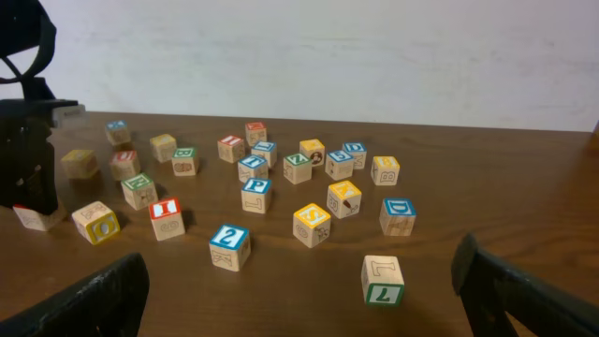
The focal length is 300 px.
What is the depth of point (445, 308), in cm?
26.1
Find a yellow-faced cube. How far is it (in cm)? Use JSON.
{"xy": [311, 218], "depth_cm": 31.2}
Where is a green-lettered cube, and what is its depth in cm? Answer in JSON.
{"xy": [381, 271], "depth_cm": 25.5}
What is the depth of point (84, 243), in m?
0.321
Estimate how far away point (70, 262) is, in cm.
30.0
